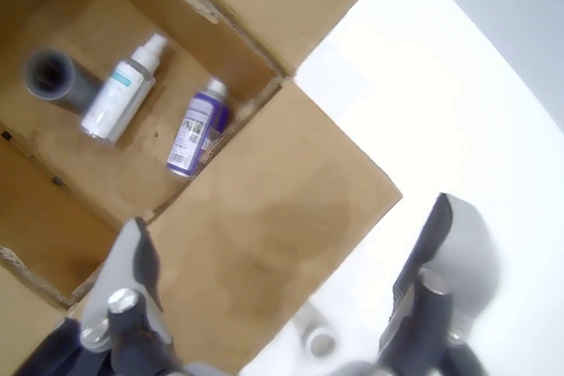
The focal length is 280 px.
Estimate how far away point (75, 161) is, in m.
0.327
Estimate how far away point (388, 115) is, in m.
0.376
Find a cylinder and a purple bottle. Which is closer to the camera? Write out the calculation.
Cylinder: pixel (53, 78), depth: about 27.5 cm
Purple bottle: pixel (198, 127), depth: about 30.2 cm
Depths: 27.5 < 30.2
Closer to the camera: cylinder
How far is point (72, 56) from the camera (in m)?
0.317
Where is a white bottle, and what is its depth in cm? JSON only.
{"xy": [116, 97], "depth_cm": 29.5}
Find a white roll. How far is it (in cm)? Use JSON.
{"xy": [318, 335], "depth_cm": 37.8}
